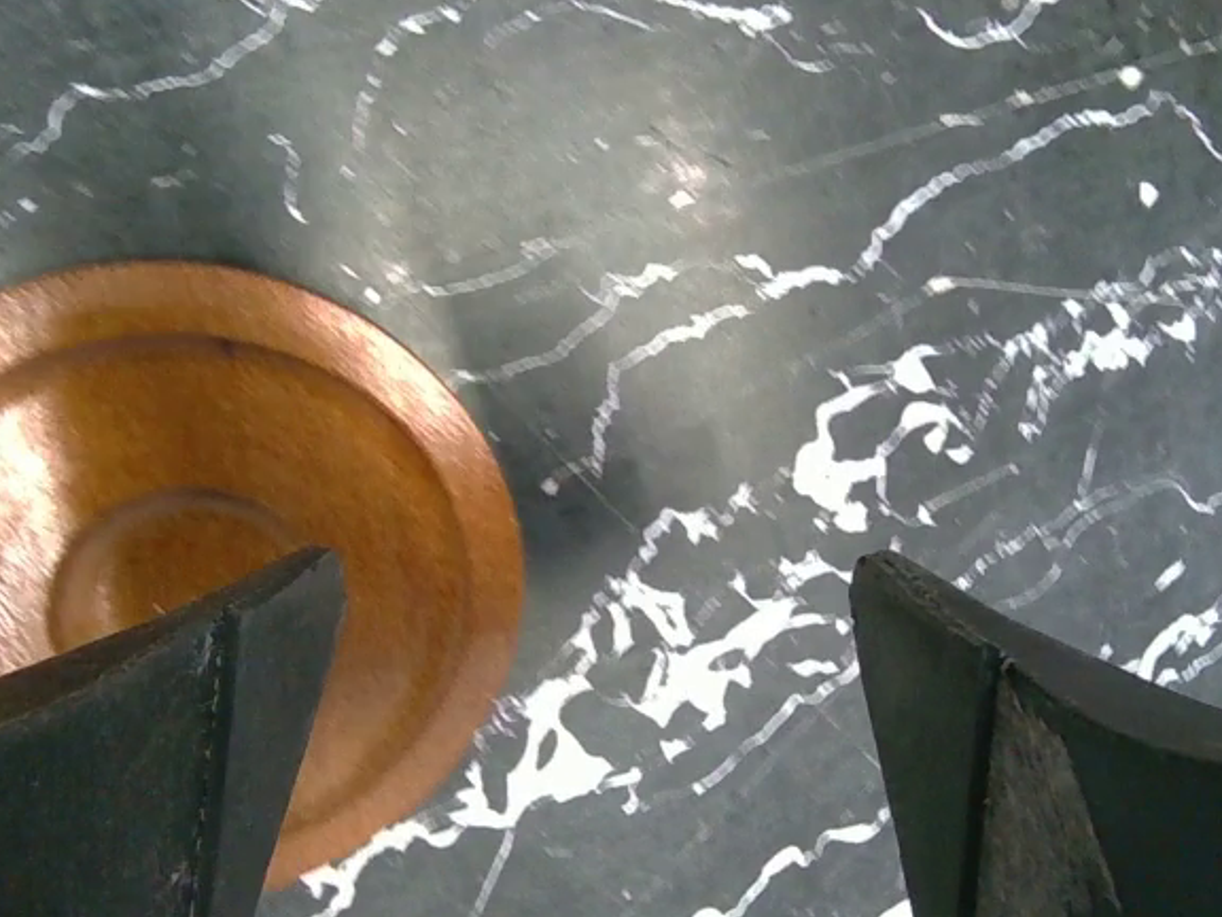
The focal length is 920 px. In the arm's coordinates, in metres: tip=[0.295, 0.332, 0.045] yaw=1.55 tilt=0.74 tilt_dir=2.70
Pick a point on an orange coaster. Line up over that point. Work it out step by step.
Orange coaster: at (145, 423)
Spot straight below the gripper: (541, 521)
Error right in the image ≈ -0.065 m
Error up in the image ≈ 0.025 m
Image right, in the arm's axes = (cos(yaw), sin(yaw)) = (cos(1.55), sin(1.55)) = (0.021, 1.000)
Image up, in the arm's axes = (-sin(yaw), cos(yaw)) = (-1.000, 0.021)
Move = error right × image right + error up × image up = -0.065 × (0.021, 1.000) + 0.025 × (-1.000, 0.021) = (-0.026, -0.064) m
Goal = tip + move = (0.295, 0.332) + (-0.026, -0.064) = (0.269, 0.268) m
Distance to move = √((-0.026)² + (-0.064)²) = 0.069 m
Already lined up (within 0.02 m)? 0.069 ≥ 0.02, so no
